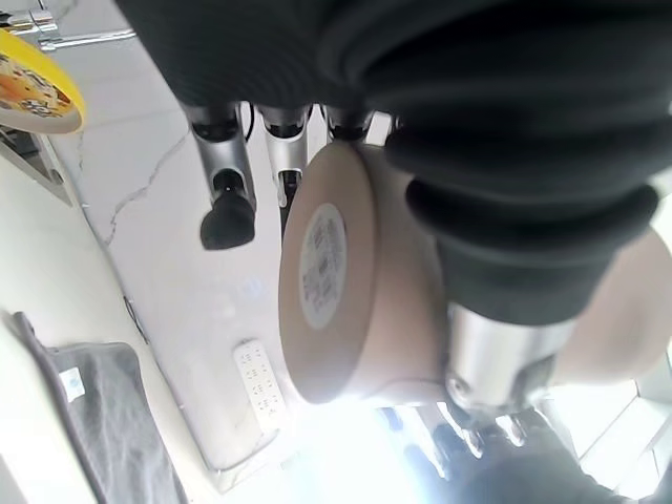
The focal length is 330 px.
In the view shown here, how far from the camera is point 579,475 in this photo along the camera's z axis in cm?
13.8

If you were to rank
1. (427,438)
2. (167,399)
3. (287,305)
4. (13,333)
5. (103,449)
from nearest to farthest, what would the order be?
(287,305), (427,438), (13,333), (103,449), (167,399)

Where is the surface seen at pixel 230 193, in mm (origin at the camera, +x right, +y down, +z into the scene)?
(-44, -30, 127)

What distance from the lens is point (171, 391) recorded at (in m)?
0.705

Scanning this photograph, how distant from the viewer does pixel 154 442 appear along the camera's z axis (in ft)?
1.413

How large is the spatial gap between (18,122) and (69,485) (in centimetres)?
49.6

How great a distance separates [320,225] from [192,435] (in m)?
0.792

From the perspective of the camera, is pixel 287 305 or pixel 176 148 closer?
pixel 287 305

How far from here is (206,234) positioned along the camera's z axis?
12.1 centimetres

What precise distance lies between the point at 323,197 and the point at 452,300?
5.1 cm

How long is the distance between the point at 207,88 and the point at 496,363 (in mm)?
97

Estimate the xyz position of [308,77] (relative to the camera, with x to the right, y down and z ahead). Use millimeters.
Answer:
(-7, -42, 70)

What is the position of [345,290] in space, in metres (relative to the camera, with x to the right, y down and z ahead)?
(0.001, 0.006, 0.089)

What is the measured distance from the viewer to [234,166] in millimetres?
127

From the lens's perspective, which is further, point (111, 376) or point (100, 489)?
point (111, 376)

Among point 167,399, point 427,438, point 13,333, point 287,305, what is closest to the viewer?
point 287,305

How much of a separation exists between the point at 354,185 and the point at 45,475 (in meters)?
0.280

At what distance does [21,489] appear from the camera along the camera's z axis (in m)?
0.182

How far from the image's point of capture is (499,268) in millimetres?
62

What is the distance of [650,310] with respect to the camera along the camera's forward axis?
97mm

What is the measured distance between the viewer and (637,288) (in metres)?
0.095

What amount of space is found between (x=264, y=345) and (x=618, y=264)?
0.769m

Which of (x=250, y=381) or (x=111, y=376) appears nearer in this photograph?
(x=111, y=376)
